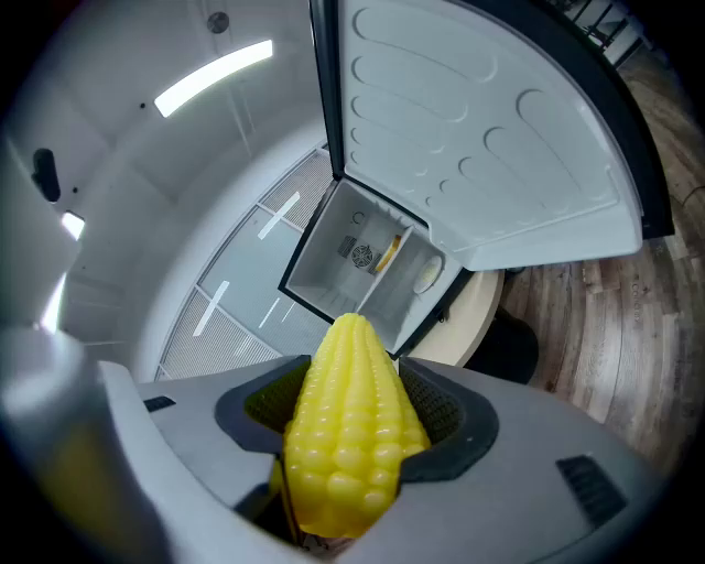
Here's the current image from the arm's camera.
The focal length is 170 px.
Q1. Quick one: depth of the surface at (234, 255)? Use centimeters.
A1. Somewhere near 151.8 centimeters.

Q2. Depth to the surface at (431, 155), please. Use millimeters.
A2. 202 millimeters from the camera.

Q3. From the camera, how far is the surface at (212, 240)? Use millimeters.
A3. Its depth is about 1500 millimeters.

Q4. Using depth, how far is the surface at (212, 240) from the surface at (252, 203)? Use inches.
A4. ~24.6 inches

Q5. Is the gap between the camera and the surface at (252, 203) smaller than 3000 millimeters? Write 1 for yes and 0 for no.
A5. 1

